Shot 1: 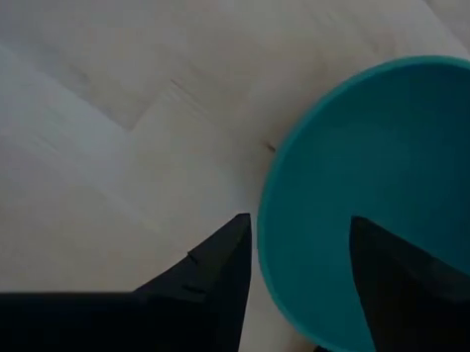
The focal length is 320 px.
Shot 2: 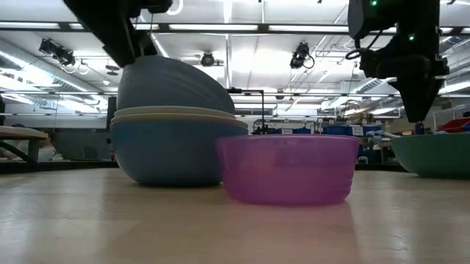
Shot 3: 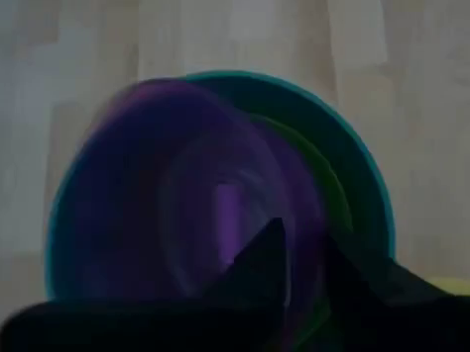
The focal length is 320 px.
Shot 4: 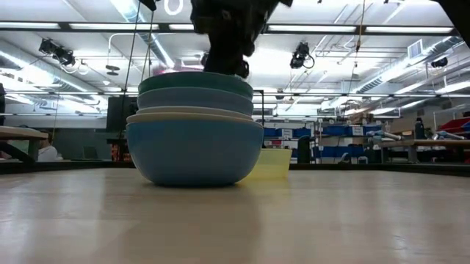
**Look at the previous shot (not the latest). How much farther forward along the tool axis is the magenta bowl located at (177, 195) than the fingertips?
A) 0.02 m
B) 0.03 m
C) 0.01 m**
B

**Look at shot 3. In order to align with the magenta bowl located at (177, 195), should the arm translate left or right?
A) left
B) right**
A

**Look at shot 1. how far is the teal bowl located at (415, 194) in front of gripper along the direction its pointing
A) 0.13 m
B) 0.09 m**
B

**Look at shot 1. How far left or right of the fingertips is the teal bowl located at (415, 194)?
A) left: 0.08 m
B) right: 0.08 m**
B

